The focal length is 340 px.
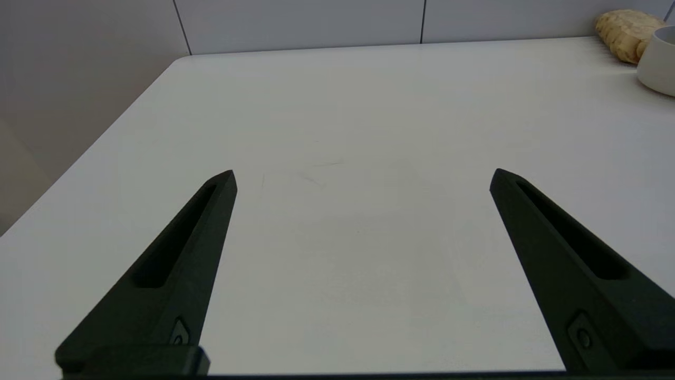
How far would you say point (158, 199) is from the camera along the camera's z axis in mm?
307

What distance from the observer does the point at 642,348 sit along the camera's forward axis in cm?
6.1

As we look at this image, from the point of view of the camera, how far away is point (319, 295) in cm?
22.5

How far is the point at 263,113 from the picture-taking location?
424mm

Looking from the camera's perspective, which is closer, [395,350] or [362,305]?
[395,350]

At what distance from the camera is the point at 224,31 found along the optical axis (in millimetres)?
578

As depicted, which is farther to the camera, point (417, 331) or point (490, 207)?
point (490, 207)

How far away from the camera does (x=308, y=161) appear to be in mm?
342

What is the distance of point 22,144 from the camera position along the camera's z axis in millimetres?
717

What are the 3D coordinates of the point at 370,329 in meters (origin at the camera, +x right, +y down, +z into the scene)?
(0.017, 0.081, 0.206)

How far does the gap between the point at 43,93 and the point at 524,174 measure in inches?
32.61

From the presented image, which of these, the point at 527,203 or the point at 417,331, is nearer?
the point at 527,203

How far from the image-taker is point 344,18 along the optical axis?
22.27 inches

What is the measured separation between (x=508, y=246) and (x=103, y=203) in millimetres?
345

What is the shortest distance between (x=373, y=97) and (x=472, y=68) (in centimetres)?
17.6

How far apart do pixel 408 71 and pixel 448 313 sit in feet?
1.281

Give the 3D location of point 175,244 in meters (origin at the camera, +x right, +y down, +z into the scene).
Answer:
(-0.042, 0.013, 0.086)

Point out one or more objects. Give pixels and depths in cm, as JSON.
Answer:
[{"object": "long bread", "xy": [625, 29], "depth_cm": 48.3}]
